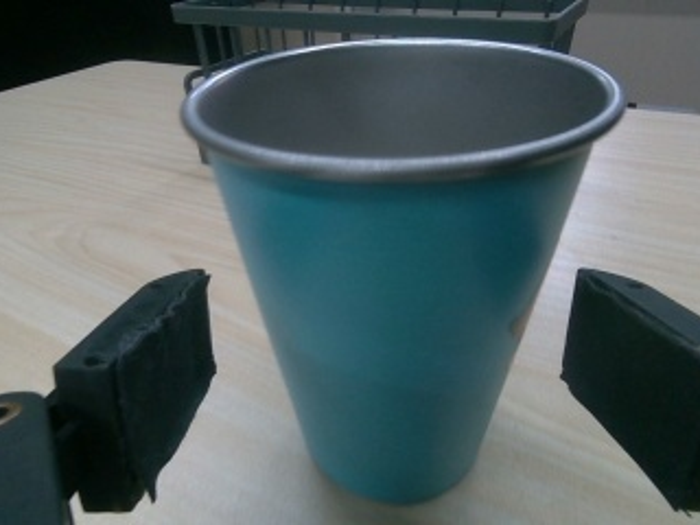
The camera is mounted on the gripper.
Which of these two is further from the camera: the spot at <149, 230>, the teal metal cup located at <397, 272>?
spot at <149, 230>
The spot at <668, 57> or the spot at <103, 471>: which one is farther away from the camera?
spot at <668, 57>
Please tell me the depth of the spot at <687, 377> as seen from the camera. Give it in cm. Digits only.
6.8
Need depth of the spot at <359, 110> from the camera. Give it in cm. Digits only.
13.3
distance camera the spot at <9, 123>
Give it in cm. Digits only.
44.5
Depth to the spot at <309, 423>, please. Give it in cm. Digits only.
13.0
